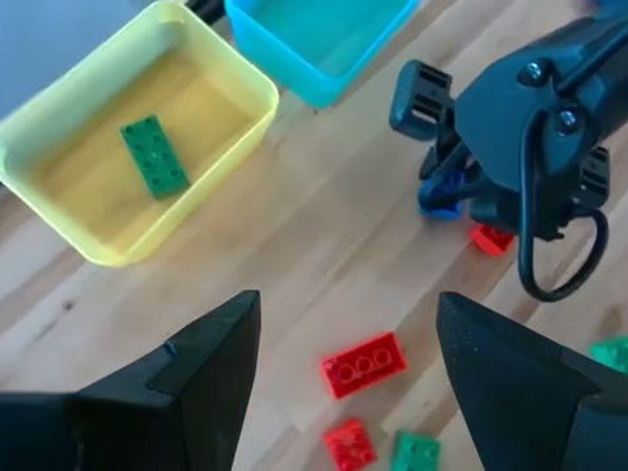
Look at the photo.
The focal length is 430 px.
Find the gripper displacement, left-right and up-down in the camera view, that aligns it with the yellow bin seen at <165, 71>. left by 14.8 cm, up by 6.8 cm
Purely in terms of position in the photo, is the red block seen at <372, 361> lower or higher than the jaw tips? lower
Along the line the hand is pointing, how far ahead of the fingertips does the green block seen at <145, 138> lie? 25.7 cm
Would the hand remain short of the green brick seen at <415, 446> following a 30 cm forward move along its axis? nope
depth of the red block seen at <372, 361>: 34.3 cm
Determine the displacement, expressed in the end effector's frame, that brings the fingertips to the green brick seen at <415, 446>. right by 6.7 cm, down by 21.6 cm, forward by 16.4 cm
